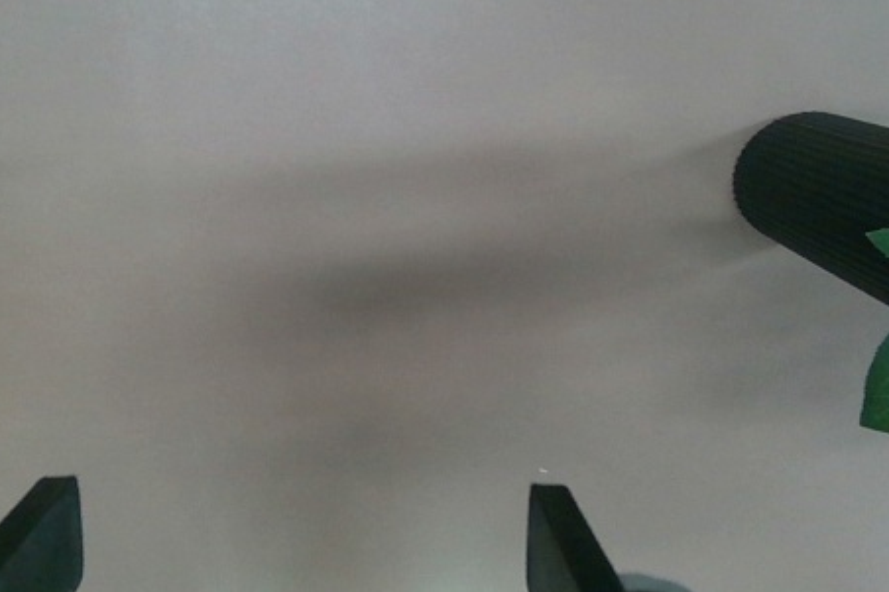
Which way is the black cylinder seen at 821,179, left or right of the gripper jaws?
right
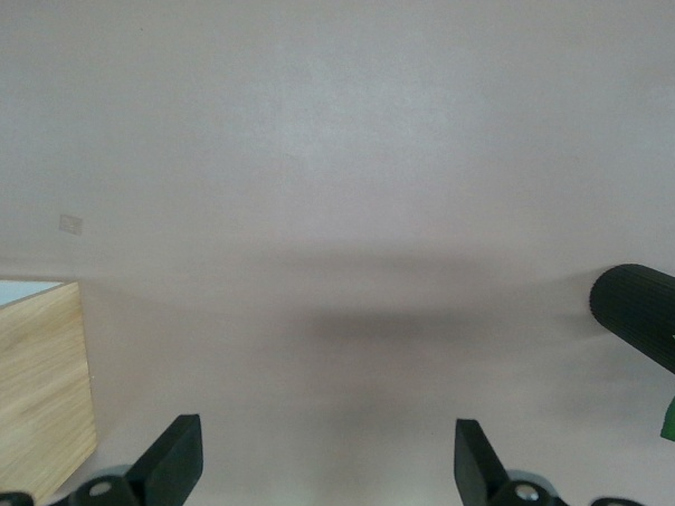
Which way is the black cylinder seen at 642,304, left or right of the gripper jaws?
right
